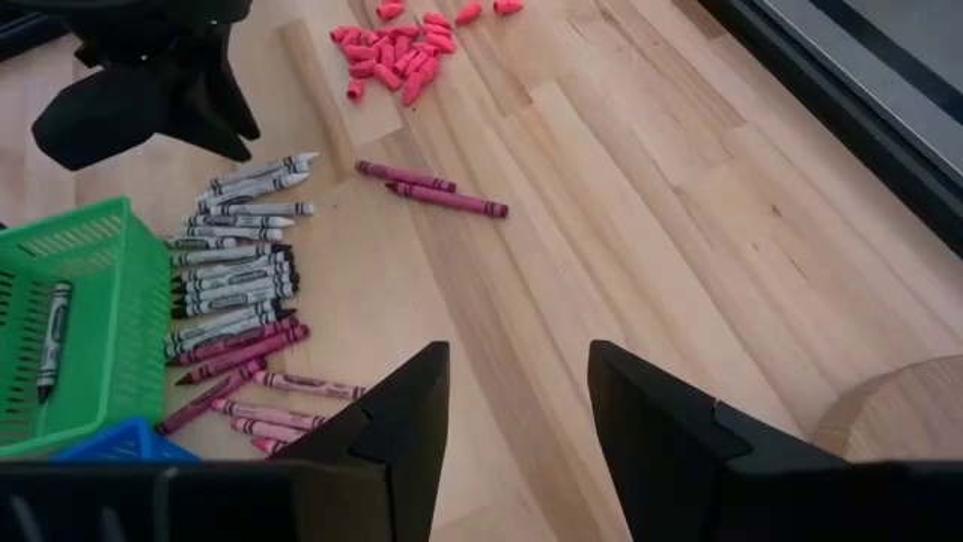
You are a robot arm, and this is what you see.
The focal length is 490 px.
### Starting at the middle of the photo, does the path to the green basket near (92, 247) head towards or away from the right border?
Away from

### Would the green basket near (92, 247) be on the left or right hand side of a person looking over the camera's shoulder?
Left

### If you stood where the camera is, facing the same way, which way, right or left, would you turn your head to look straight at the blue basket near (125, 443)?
Left

